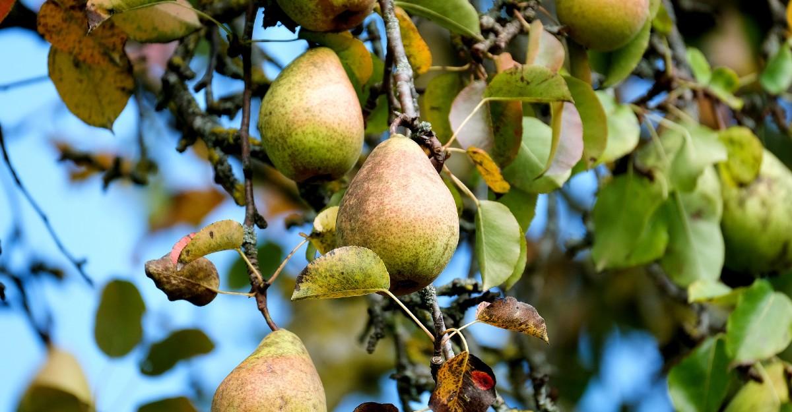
Which is closer: pixel [515, 3], the pear at pixel [400, 213]?
That would be the pear at pixel [400, 213].

Which is closer: the brown withered leaf at pixel [512, 317], pixel [591, 124]?
That would be the brown withered leaf at pixel [512, 317].

Which is closer: pixel [66, 55], pixel [412, 280]?
That would be pixel [412, 280].

what's the real distance the brown withered leaf at pixel [512, 317] to the pear at pixel [400, 213]
(in cm) Roughly is fine.
Around 8 cm.

how far apart pixel [412, 280] and pixel [515, 3]
(in cm) Roughly is fine.
I'd say 37 cm.

What's the distance between pixel [591, 124] and pixel [66, 55], in cm? Roughly is fine.
It's about 41 cm.

